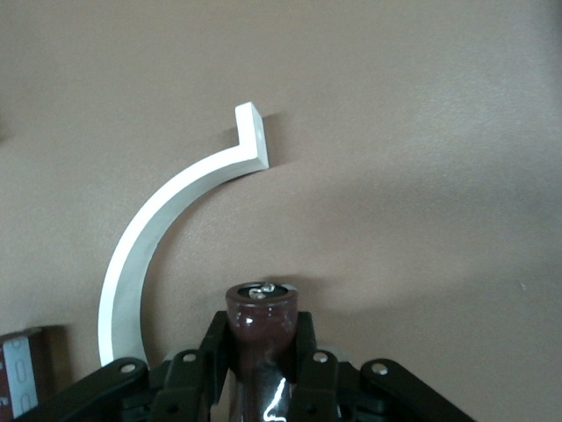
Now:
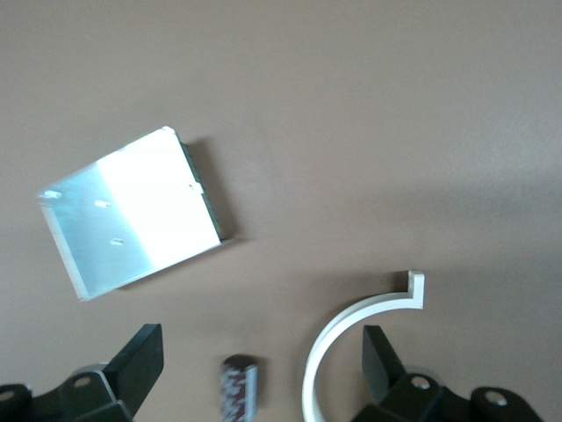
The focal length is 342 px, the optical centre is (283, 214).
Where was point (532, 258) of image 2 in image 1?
[433, 52]
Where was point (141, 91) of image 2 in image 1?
out of view
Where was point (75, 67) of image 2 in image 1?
out of view
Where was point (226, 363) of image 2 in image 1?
out of view
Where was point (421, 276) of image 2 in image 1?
[247, 106]
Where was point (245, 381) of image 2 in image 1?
[0, 366]
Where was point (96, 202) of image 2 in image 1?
out of view
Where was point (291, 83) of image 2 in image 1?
out of view
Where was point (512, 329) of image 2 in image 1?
[431, 176]
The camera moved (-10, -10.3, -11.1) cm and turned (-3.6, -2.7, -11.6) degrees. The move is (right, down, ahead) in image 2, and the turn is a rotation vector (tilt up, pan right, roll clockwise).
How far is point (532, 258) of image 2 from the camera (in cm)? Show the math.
Match in image 1: (433, 52)
Lens distortion: small
Corrected for the turn = (433, 52) rotated by (3.6, 2.7, 11.6) degrees = (491, 58)
Parallax in y = 58 − 258 = -200 px
Pixels from centre = 58 − 214 = -156 px
Depth = (focal length × move down − pixels from centre × move ahead) / parallax = (342 × (-10.3) − (-156) × (-11.1)) / (-200) = (-3522.6 − 1731.6) / (-200) = -5254.2 / (-200) = 26.3 cm
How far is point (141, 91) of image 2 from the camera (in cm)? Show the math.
Match in image 1: out of view, so can't triangulate
Depth ≈ 30.3 cm
